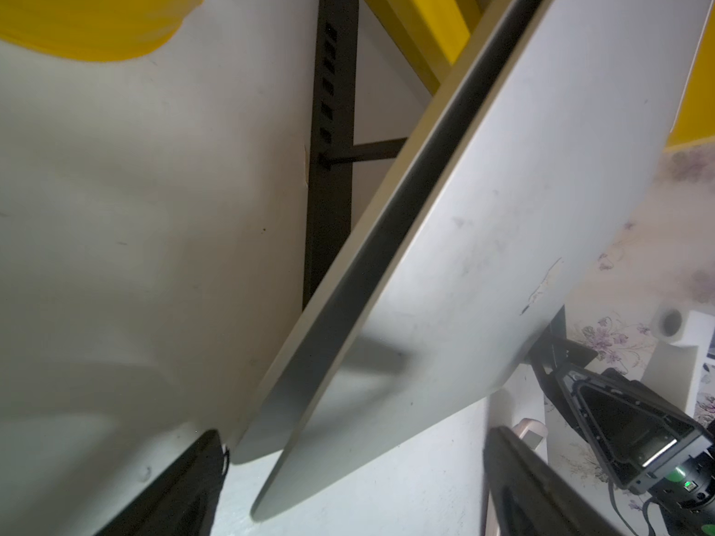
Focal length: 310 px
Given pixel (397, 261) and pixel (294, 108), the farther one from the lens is pixel (294, 108).
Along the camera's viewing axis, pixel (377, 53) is 21.8 centimetres out.
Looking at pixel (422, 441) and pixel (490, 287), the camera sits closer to pixel (490, 287).
